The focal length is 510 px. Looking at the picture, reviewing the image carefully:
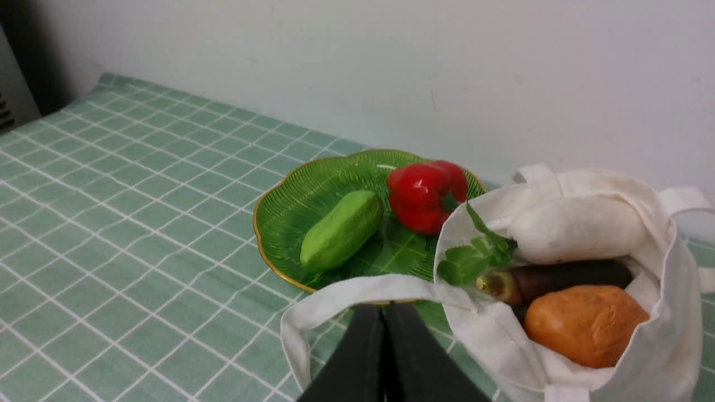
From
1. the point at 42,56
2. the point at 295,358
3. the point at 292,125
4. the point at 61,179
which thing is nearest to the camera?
the point at 295,358

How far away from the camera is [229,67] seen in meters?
0.777

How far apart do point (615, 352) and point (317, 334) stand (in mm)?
224

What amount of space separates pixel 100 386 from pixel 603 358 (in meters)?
0.368

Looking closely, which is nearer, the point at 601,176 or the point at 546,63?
the point at 601,176

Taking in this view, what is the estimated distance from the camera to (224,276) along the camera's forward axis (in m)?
0.490

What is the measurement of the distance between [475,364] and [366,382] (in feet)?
1.116

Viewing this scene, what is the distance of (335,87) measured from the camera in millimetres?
696

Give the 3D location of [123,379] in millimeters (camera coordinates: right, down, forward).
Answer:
(-181, 134, 393)

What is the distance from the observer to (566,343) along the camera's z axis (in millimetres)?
355

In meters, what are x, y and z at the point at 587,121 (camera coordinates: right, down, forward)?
(0.245, -0.090, 0.542)

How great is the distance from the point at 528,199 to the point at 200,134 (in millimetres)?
476

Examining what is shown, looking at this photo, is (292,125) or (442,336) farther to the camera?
(292,125)

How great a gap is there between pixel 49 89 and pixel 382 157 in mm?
846

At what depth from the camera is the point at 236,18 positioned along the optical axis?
0.718 meters

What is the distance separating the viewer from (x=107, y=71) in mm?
935

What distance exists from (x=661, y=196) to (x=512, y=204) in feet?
0.376

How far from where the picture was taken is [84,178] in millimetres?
622

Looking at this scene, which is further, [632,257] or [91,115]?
[91,115]

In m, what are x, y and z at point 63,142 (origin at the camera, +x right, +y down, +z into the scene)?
(-0.400, -0.087, 0.694)

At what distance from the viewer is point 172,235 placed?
1.770 feet

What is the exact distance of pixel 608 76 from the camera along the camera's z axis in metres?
0.506

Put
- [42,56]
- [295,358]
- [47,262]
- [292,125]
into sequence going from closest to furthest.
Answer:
[295,358], [47,262], [292,125], [42,56]
